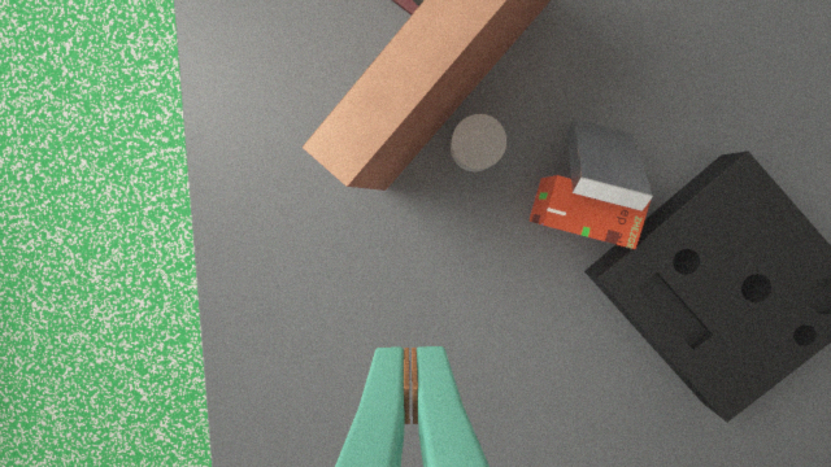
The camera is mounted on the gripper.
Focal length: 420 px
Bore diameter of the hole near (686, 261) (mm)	18 millimeters
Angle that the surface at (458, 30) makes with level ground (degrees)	0°
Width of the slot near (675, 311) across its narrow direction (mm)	17 millimeters
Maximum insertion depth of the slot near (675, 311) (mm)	6 millimeters
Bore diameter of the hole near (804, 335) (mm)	15 millimeters
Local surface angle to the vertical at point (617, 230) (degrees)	90°
